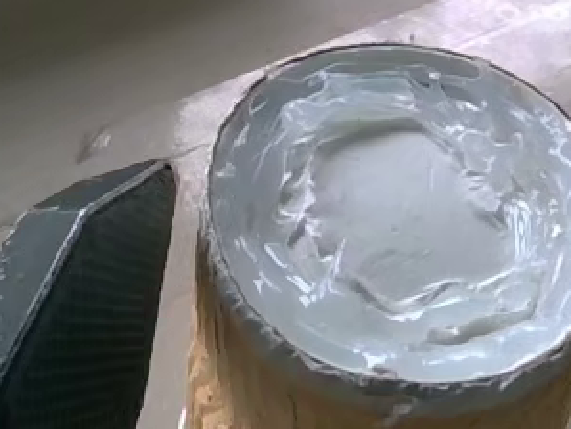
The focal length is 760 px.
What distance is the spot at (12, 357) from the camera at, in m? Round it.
0.06 meters

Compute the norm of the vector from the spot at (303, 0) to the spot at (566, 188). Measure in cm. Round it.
18 centimeters

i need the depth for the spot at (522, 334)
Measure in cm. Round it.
8 centimeters

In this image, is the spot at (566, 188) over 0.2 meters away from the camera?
No

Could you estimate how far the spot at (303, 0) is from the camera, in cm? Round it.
26 centimeters

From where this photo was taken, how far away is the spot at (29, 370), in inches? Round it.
3 inches

